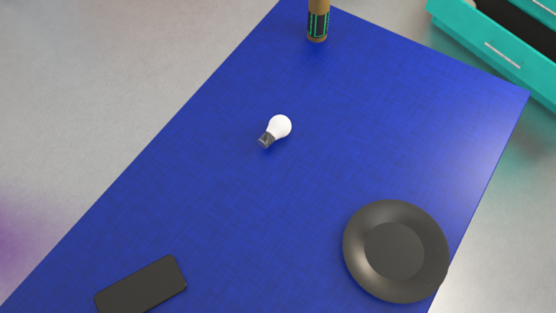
Check whether the distance from the camera to the plate at (396,251) is below 20 inches. Nope
I want to know how far the phone at (143,288) is from the plate at (396,251). Roughly is fine. Tell me briefly. Close to 18 inches.
If you measured from the camera, how much farther would the surface at (532,7) be than the bulb at (275,130)? Roughly is fine. Tell me briefly. 32 inches farther.
Which is nearer to the camera, would you say: the surface at (538,205) or the phone at (143,288)? Answer in a sentence. That would be the phone at (143,288).
distance the bulb at (275,130) and the surface at (538,205)
Roughly is fine. Tell me briefly. Around 52 inches, point to point.
